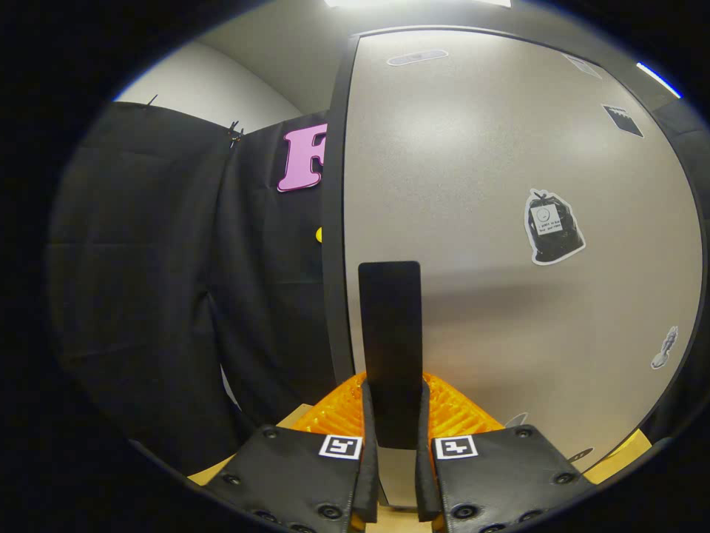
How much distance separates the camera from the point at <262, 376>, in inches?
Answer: 32.4
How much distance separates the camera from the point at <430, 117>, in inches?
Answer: 5.7
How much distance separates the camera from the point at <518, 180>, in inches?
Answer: 4.8
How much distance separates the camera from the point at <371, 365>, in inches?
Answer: 4.4
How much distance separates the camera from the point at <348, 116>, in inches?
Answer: 6.8
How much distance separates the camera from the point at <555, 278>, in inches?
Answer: 4.4
